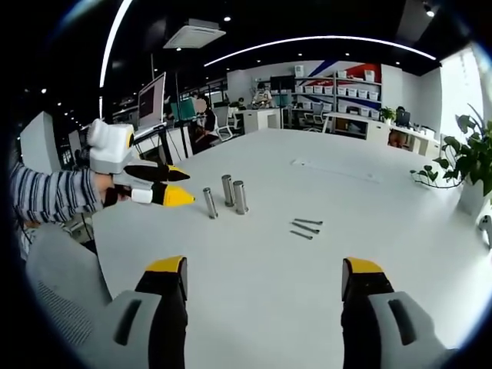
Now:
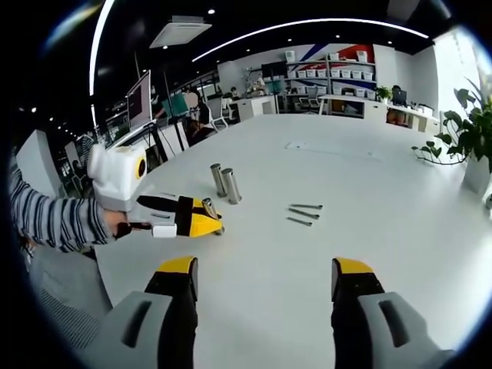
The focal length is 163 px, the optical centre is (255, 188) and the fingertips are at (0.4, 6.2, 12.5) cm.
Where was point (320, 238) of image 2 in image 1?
[320, 252]
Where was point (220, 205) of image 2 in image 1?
[227, 214]
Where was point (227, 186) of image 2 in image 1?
[235, 197]
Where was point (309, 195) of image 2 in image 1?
[311, 211]
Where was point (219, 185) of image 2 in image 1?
[228, 195]
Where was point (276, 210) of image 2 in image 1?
[280, 223]
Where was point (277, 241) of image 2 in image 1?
[280, 252]
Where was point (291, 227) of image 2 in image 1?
[293, 240]
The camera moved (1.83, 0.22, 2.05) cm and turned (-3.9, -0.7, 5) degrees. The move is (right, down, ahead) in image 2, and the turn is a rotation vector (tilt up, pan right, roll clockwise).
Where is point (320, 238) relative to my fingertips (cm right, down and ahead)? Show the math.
Match in image 1: (320, 252)
Lens distortion: too large to triangulate
Depth ~ 20.4 cm
Right of the camera ~ 8.8 cm
Down from the camera ~ 6.9 cm
Offset = (right, down, depth) - fingertips = (8.8, 6.9, 20.4) - (0.4, 6.2, 12.5) = (8.4, 0.7, 7.9) cm
Between the fingers? no
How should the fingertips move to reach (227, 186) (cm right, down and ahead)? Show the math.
Match in image 1: (235, 197)
Lens distortion: too large to triangulate
Depth ~ 27.8 cm
Right of the camera = (x - centre x) * depth / focal length = (227 - 255) * 27.8 / 163 = -4.8 cm
Down from the camera = (y - centre y) * depth / focal length = (186 - 188) * 27.8 / 163 = -0.3 cm
Offset = (right, down, depth) - fingertips = (-4.8, -0.3, 27.8) - (0.4, 6.2, 12.5) = (-5.2, -6.5, 15.3) cm
Between the fingers? no
